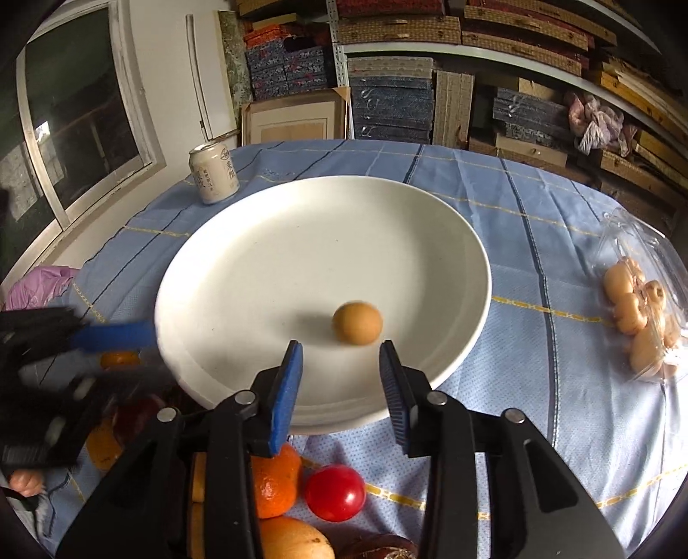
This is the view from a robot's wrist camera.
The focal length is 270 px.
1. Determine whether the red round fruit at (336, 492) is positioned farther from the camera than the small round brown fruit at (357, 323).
No
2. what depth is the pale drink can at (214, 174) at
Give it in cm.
32.7 cm
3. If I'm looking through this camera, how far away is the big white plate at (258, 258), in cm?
24.0 cm
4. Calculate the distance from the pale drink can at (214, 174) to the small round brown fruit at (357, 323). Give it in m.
0.314 m
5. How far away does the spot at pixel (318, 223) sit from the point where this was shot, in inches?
10.4 in
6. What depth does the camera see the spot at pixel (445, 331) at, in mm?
147 mm
